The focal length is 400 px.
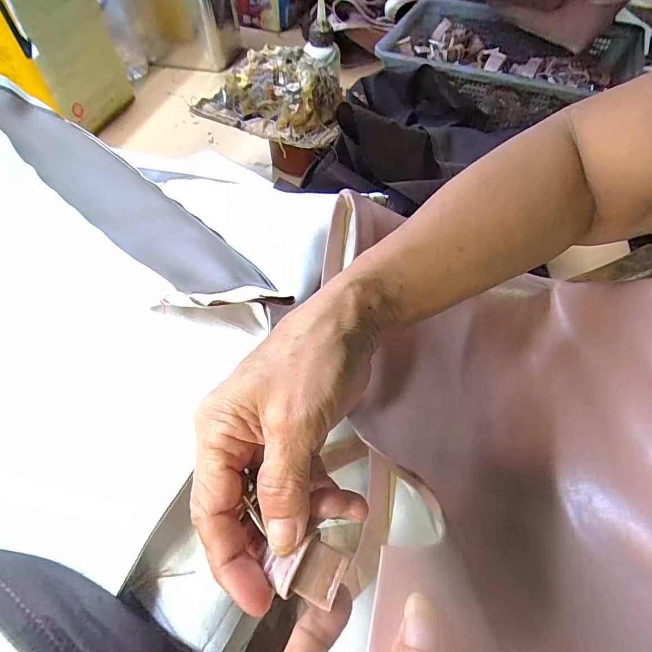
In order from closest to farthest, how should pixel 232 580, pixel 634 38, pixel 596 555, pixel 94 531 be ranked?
pixel 232 580 < pixel 94 531 < pixel 596 555 < pixel 634 38

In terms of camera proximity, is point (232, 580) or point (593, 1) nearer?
point (232, 580)

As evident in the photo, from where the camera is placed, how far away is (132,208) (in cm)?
26.8

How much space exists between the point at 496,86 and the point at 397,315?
1.404ft

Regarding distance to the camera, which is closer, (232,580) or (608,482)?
(232,580)

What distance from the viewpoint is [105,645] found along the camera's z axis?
16.3 centimetres

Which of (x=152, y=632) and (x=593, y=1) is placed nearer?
(x=152, y=632)

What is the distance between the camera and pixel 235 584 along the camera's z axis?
0.142 meters

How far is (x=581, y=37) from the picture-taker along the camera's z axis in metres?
0.476

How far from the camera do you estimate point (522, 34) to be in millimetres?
555

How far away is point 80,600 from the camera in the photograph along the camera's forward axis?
16.8 centimetres

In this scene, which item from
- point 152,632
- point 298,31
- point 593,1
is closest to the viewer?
point 152,632

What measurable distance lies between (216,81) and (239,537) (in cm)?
72.2

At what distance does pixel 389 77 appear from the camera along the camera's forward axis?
19.85 inches

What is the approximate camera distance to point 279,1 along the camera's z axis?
2.401 feet

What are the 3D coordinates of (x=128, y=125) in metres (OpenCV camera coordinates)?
(-0.280, -0.285, 0.562)

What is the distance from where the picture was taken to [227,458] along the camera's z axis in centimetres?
15.3

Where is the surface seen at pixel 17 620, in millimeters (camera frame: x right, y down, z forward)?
(-122, 117, 156)

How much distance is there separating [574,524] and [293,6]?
0.894 m

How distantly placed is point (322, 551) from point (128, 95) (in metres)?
0.679

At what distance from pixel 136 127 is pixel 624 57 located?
70.0 cm

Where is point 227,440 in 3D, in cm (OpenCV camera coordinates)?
(-3.8, 4.4, 15.3)

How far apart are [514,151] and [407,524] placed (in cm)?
22.1
